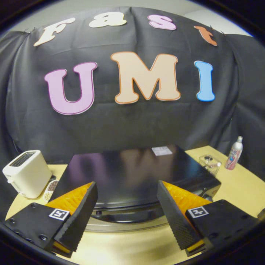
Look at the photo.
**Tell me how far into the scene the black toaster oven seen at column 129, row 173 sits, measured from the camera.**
23.5 cm

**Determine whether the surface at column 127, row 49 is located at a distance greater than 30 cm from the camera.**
yep

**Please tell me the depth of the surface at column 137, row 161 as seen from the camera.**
27.8 cm

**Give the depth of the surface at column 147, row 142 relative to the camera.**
66.8 cm

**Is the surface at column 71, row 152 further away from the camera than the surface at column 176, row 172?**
yep

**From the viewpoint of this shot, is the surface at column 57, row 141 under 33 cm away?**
nope

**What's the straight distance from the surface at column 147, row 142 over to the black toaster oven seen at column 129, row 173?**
44.3 cm

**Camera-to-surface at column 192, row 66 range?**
54.5 cm

